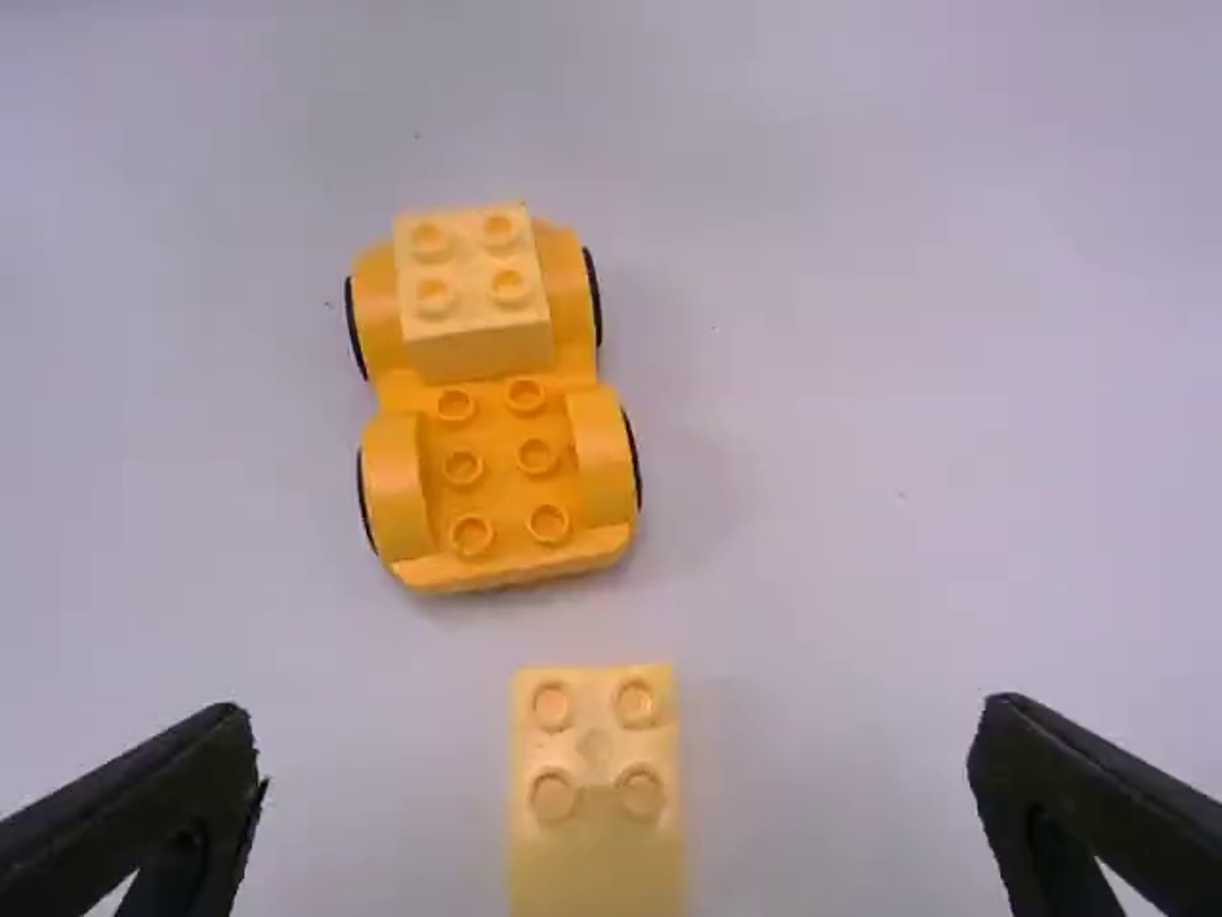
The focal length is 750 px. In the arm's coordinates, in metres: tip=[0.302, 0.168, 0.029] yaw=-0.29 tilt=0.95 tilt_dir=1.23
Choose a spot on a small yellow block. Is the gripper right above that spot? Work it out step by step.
Small yellow block: pixel (596, 830)
Where the gripper would land: (603, 782)
Gap right in the image ~ -0.001 m
Gap up in the image ~ -0.008 m
Image right, in the arm's axes = (cos(yaw), sin(yaw)) = (cos(-0.29), sin(-0.29)) = (0.958, -0.286)
Image up, in the arm's axes = (-sin(yaw), cos(yaw)) = (0.286, 0.958)
Move = gap right * image right + gap up * image up = -0.001 * (0.958, -0.286) + (-0.008) * (0.286, 0.958) = (-0.003, -0.007) m
Target = tip + move = (0.302, 0.168) + (-0.003, -0.007) = (0.299, 0.161) m
Distance to move = sqrt((-0.003)**2 + (-0.007)**2) = 0.008 m
Lined up (within 0.02 m)? 0.008 < 0.02, so yes
